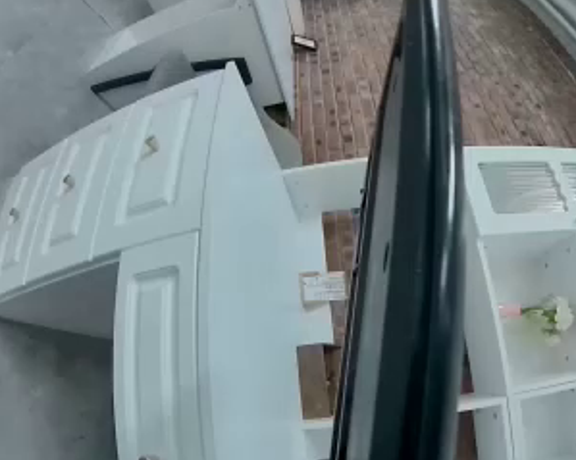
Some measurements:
Pixel (417, 418) appears at a camera distance of 5.4 cm.
In the real scene, pixel (97, 183) and pixel (151, 197) are separated by 15.8 cm, point to point.
Between pixel (224, 276) and pixel (318, 133), the greater distance from the camera belongs to pixel (318, 133).
From where the picture was taken, pixel (151, 197) is about 47.3 cm away.
Pixel (417, 418) and pixel (318, 133) are 144.6 cm apart.
